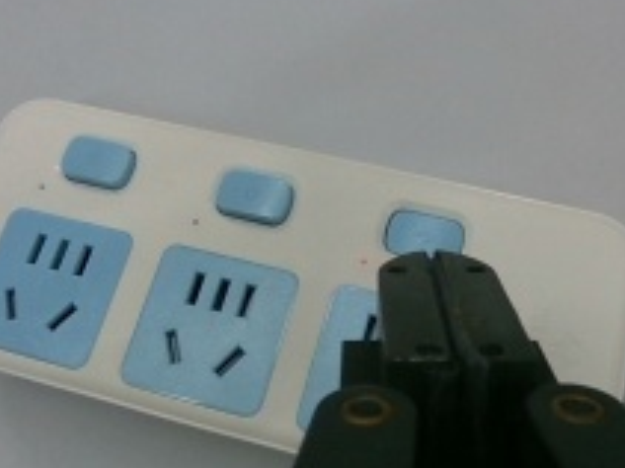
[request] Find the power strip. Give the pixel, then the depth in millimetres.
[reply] (x=268, y=291), 150 millimeters
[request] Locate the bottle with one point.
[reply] I can't find the bottle in this picture.
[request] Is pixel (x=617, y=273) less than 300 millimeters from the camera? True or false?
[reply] true
